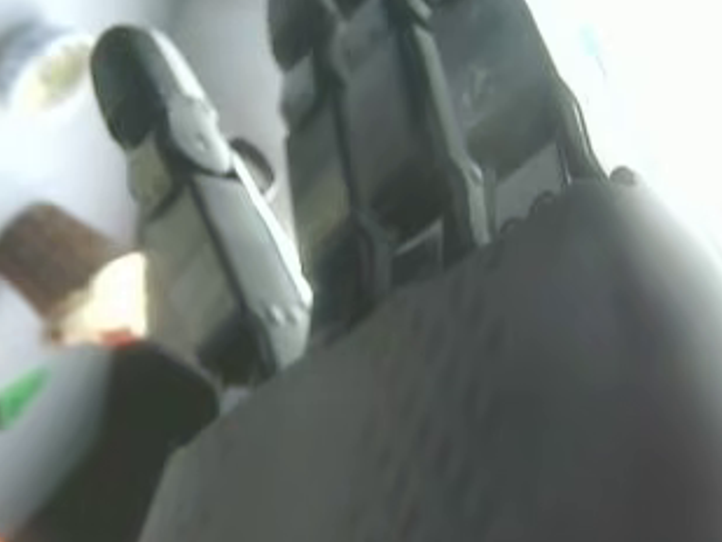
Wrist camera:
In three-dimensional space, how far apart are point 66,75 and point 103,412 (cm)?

approx. 52.7 cm

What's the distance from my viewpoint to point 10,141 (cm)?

approx. 32.4 cm

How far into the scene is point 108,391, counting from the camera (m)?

approx. 0.732 m

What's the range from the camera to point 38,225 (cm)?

approx. 37.9 cm

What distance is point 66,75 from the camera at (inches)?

approx. 12.0 in

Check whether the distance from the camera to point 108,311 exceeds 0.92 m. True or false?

false

